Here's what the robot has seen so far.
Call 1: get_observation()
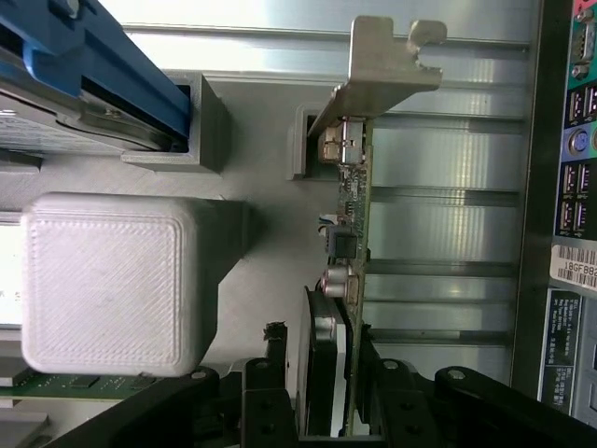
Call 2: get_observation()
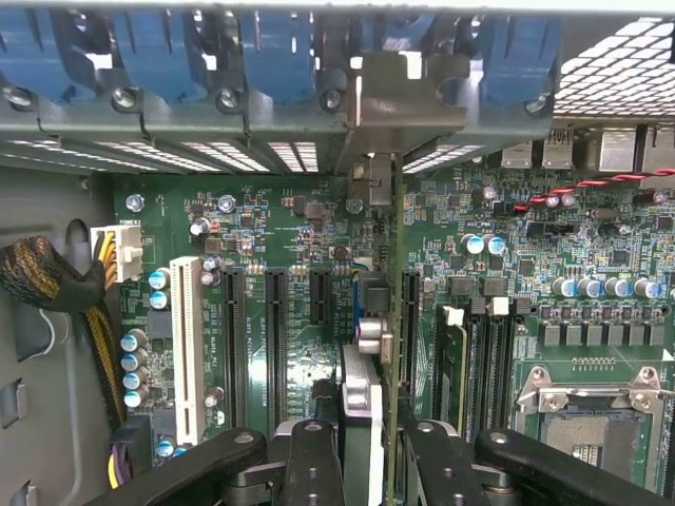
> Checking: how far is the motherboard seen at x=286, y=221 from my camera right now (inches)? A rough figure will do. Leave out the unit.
8
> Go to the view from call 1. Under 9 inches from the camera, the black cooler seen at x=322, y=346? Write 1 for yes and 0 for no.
1
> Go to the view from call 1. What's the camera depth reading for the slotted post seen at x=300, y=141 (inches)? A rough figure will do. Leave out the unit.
6
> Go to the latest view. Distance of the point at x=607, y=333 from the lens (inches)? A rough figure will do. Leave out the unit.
8
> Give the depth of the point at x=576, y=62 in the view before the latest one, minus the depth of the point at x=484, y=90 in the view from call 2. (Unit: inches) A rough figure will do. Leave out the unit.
4
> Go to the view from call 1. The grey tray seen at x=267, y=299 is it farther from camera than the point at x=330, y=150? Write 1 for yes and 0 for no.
1
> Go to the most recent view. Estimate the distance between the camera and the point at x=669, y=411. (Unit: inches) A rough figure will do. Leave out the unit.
8
